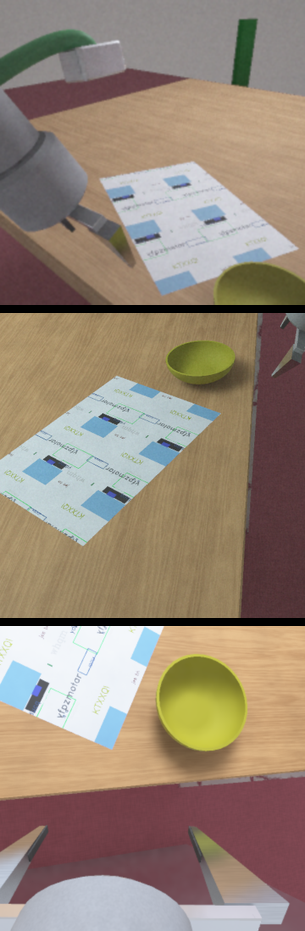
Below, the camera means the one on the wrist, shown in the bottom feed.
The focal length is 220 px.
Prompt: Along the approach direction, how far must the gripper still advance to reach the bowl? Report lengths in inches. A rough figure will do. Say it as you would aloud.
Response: seven inches

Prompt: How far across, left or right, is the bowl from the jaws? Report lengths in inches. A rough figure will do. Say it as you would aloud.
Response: right by four inches

